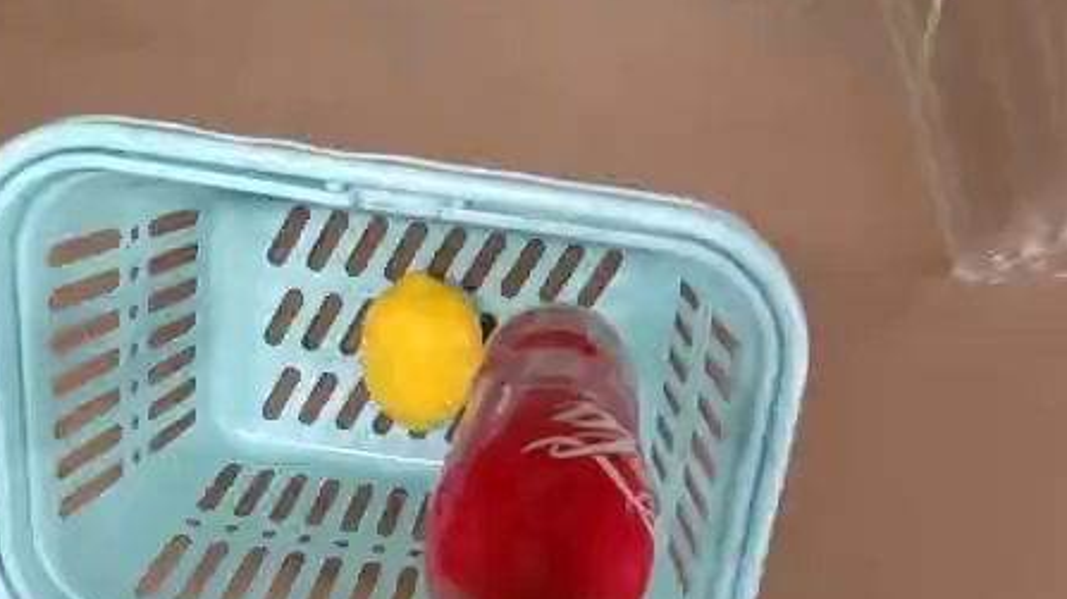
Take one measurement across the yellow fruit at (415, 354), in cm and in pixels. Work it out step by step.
True size ≈ 7.7 cm
Opposite edges: (385, 416), (449, 288)
Size in pixels = √((449 − 385)² + (416 − 288)²) = 143 px
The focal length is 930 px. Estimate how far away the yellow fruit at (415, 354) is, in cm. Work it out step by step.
Distance from the camera = focal length × true size ÷ size in pixels = 930 × 7.7 ÷ 143 = 50.1 cm
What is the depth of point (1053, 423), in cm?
55.2
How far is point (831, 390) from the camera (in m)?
0.55
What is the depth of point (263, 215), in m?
0.51
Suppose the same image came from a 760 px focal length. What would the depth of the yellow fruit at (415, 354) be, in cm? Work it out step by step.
Distance from the camera = focal length × true size ÷ size in pixels = 760 × 7.7 ÷ 143 = 40.9 cm
